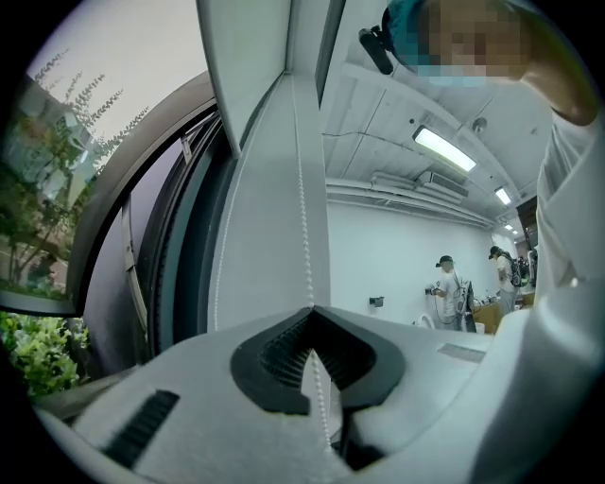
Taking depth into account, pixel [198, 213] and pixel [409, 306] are 2502mm apart.
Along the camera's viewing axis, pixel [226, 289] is 235mm out.
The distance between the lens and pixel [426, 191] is 1803mm.
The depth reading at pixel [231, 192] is 294mm.
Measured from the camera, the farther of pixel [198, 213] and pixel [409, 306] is pixel [409, 306].
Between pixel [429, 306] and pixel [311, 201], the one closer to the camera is pixel [311, 201].
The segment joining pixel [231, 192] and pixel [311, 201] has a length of 184mm.
